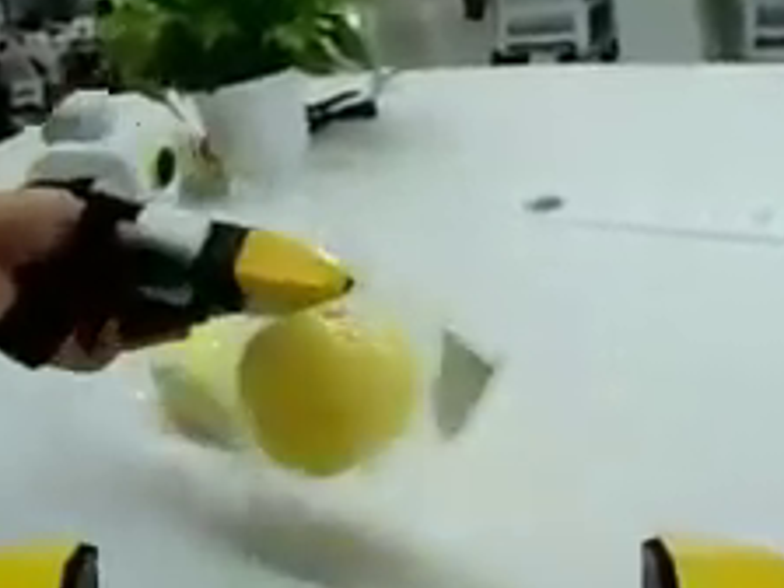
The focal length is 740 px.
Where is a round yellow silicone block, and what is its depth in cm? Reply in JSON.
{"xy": [334, 376], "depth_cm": 31.1}
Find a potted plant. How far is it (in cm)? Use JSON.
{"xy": [246, 12], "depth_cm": 88.2}
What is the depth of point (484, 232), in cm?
66.2
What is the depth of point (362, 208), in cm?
78.9
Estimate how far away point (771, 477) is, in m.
0.31
